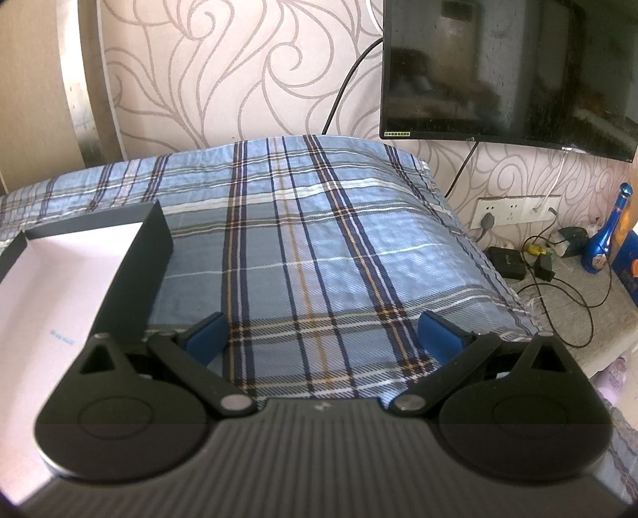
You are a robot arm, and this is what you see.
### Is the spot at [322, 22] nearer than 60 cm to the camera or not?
yes

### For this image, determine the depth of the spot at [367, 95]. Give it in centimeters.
45.5 cm

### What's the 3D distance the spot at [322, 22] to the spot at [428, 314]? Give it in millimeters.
453 mm

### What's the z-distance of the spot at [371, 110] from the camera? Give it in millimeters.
474 mm

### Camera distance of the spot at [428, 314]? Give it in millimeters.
126 mm

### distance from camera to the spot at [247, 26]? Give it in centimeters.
35.4 cm

